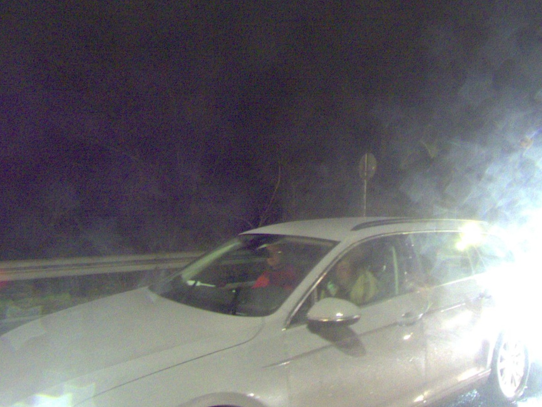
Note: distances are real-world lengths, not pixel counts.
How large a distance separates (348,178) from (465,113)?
7.50m

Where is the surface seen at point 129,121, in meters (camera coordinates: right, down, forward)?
(-4.21, -2.37, 13.89)

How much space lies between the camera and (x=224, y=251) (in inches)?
139

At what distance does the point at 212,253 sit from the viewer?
364 centimetres

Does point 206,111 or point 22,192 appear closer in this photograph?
point 22,192

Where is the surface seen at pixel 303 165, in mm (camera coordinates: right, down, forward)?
(1191, -1309, 16387)

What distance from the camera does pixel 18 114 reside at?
1463 cm

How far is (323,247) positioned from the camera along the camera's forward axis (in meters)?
2.95

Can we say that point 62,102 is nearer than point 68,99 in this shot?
No

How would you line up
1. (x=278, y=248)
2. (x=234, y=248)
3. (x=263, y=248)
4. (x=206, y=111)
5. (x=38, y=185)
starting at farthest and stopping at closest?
(x=206, y=111)
(x=38, y=185)
(x=278, y=248)
(x=234, y=248)
(x=263, y=248)

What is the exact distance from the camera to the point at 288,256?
11.7ft

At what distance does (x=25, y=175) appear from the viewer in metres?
15.2

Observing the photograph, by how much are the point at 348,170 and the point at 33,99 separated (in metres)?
14.4

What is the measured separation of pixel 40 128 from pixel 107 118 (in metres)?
2.14

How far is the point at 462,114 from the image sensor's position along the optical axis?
2431 centimetres

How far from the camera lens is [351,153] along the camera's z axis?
23200 mm

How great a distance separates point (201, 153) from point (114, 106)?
12.4 feet

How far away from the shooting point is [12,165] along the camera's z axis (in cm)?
1234

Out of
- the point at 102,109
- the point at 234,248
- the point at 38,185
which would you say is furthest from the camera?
the point at 102,109

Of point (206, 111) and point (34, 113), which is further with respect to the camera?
point (206, 111)

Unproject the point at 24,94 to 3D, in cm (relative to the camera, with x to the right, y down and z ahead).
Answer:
(-730, -311, 1395)

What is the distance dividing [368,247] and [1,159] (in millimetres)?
15392

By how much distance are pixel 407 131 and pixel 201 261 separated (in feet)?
69.6
